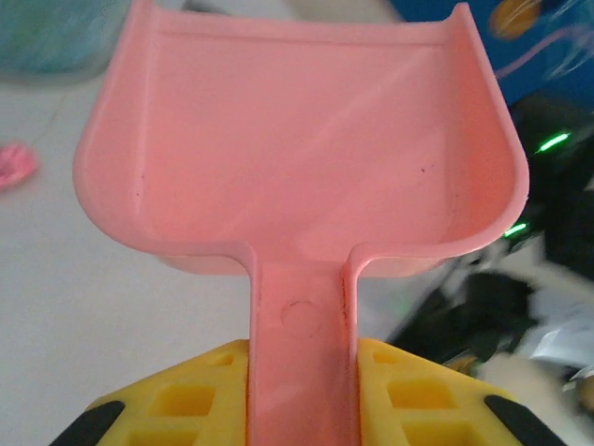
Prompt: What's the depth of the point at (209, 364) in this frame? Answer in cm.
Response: 8.1 cm.

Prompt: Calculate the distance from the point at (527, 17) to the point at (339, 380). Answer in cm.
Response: 68.8 cm.

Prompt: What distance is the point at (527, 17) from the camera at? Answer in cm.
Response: 56.1 cm.

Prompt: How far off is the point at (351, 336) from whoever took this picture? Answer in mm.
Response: 85 mm.

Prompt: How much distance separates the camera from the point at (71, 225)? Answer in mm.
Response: 322 mm.

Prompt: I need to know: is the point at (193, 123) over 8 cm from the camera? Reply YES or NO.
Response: YES.

